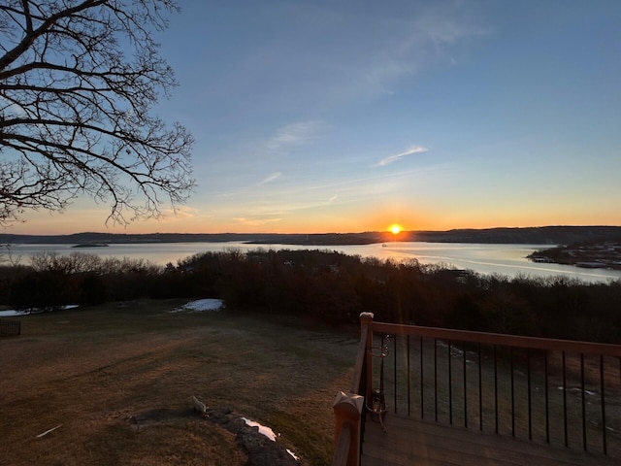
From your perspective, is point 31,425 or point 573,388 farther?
point 573,388

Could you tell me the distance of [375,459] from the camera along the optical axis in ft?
8.75

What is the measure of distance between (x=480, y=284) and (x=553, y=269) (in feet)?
70.1

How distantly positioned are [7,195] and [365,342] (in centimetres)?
446

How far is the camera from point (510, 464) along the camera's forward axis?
2537mm

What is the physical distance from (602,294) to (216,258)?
29.9 m

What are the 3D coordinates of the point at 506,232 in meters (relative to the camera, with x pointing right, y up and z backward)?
(31.14, 0.08, -54.44)

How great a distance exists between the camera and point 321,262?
32.8 metres

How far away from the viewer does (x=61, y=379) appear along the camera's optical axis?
649cm

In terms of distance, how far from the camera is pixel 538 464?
2529mm

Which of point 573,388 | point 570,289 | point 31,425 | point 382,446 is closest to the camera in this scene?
point 382,446

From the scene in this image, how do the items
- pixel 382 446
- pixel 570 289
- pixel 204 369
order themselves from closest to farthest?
1. pixel 382 446
2. pixel 204 369
3. pixel 570 289

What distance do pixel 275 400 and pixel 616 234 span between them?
4403cm

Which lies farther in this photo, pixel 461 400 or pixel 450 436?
pixel 461 400

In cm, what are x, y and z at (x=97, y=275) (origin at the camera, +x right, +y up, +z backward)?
(-1515, -300, -2431)

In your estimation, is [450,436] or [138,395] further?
[138,395]

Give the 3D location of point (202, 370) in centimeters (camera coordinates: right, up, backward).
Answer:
(-229, -291, -725)

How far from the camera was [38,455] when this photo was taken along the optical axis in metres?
3.45

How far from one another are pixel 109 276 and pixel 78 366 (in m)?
24.5

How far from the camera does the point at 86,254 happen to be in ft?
116

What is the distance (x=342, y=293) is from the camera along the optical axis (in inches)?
741

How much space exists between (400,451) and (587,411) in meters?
10.9

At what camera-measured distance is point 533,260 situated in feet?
159
